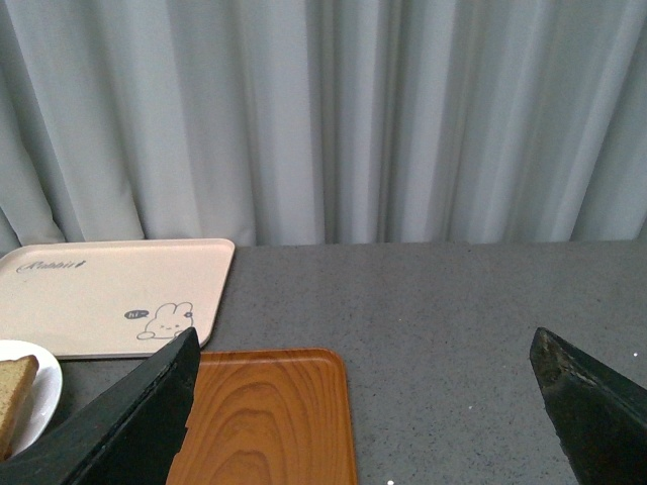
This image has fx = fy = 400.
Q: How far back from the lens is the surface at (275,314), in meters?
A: roughly 0.55 m
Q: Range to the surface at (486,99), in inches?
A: roughly 25 in
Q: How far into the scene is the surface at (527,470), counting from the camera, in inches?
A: roughly 14 in
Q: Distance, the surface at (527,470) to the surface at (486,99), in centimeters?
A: roughly 52 cm
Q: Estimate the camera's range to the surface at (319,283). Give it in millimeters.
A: roughly 618 mm
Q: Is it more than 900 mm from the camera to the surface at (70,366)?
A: no
